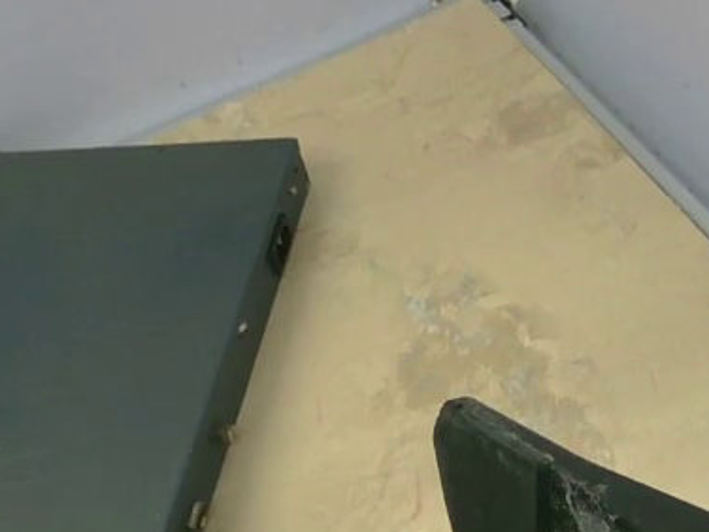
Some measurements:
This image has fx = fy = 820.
What's the depth to the spot at pixel column 244, row 504, in millimetres? Just the number.
Answer:
427
What's the range from the camera to the spot at pixel column 659, row 4, in millimetres? Just the number.
Answer:
520
Checking: how far is the spot at pixel column 362, row 393 from my camera right now, in millimetres? Just the number.
Answer:
458
At what distance from the camera does the spot at pixel column 621, row 61 appear, in millimetres? Just the number.
Answer:
583
depth from camera for the spot at pixel column 114, row 399
(in millimetres) Just the number.
Answer:
431
What's the camera depth reading for the spot at pixel column 76, row 400, in millimetres? Just the number.
Answer:
436
How far does the camera sit from the spot at pixel column 8, row 365, in millimetres? Just the number.
Answer:
463
